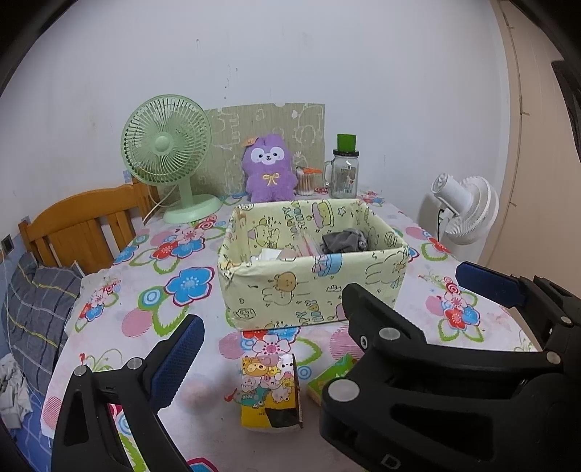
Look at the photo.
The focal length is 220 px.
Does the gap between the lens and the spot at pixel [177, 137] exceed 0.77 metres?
No.
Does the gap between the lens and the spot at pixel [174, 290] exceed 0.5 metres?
No.
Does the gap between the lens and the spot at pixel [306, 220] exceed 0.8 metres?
No.
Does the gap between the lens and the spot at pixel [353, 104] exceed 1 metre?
No.
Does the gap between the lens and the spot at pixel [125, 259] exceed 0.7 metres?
No.
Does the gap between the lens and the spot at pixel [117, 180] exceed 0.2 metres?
Yes.
